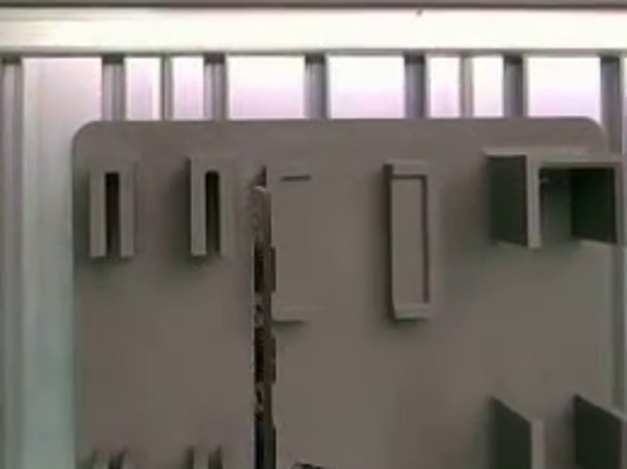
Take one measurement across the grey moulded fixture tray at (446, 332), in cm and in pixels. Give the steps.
Physical size: about 21.0 cm
Opposite edges: (75, 373), (617, 369)
Size in pixels = sqrt((617 - 75)^2 + (373 - 369)^2) = 542 px
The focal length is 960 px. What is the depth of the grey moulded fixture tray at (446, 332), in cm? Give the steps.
Distance = focal length * physical size / size in pixels = 960 * 21.0 / 542 = 37.2 cm
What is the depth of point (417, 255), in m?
0.360
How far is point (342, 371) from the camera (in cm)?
36.7
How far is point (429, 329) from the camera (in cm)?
36.9
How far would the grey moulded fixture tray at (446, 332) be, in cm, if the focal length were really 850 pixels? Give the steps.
Distance = focal length * physical size / size in pixels = 850 * 21.0 / 542 = 32.9 cm
